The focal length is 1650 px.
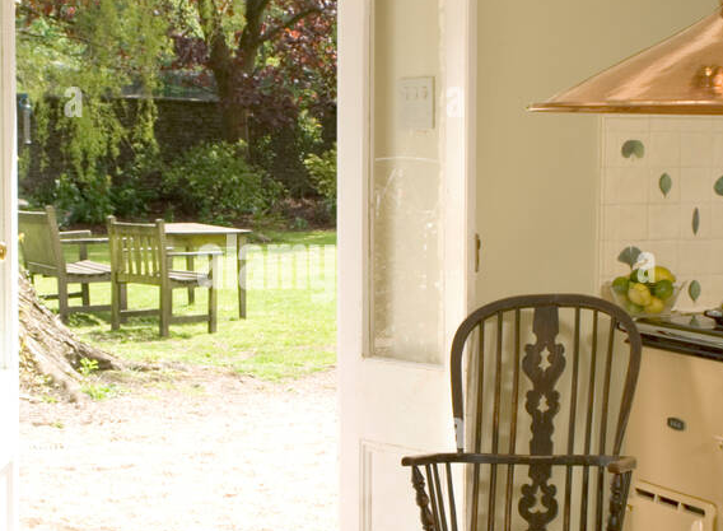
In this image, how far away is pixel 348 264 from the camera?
17.1 feet

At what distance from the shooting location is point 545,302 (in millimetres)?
4737

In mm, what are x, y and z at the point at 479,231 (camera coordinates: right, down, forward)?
(357, -104, 5045)

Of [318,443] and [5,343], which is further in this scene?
[318,443]

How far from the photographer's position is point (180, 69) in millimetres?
10834

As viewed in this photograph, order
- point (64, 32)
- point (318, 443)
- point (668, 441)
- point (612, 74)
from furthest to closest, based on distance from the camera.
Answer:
point (64, 32)
point (318, 443)
point (668, 441)
point (612, 74)

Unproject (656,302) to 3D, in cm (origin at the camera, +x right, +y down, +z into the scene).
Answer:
(90, 11, 511)

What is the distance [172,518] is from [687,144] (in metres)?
2.87

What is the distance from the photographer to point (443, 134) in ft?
16.5

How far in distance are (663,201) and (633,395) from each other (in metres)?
0.90

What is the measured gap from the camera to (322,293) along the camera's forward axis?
11.1 meters

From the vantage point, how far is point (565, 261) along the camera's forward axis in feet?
16.9

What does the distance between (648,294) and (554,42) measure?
0.82m

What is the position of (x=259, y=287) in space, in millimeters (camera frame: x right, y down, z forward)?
(-688, 145, 11020)

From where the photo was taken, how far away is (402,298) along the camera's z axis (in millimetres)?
5157

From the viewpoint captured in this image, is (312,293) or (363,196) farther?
(312,293)

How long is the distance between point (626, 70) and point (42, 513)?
5.96 m

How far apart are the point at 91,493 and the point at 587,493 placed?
3283 mm

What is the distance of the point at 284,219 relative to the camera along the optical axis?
11173mm

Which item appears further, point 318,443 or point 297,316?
point 297,316

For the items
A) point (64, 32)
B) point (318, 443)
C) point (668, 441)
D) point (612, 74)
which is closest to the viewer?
point (612, 74)

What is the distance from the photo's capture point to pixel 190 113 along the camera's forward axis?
1094 cm

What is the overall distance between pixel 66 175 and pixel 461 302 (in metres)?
6.18
